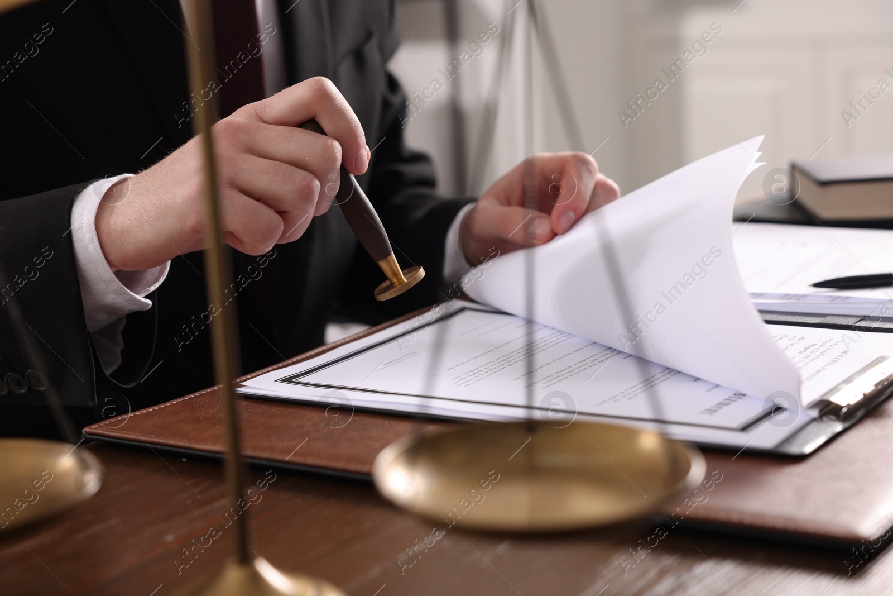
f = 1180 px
Please tell me whether the white document page at (654, 280) or pixel (288, 470) is farther from the camera.
Options: the white document page at (654, 280) | pixel (288, 470)
the white document page at (654, 280)
is pixel (517, 471) more distant from the lens than pixel (153, 65)
Options: Yes | No
No
What is the true 3D distance from pixel (78, 47) to the white document page at (654, 280)?
Options: 32 cm | 153 cm | 333 cm | 70 cm
70 cm
I'd like the distance from the camera to pixel (78, 47).
Options: 278 cm | 123 cm | 82 cm | 185 cm
123 cm
Pixel (153, 65) to pixel (288, 470), how far?
Options: 18 cm | 65 cm | 124 cm | 34 cm
65 cm
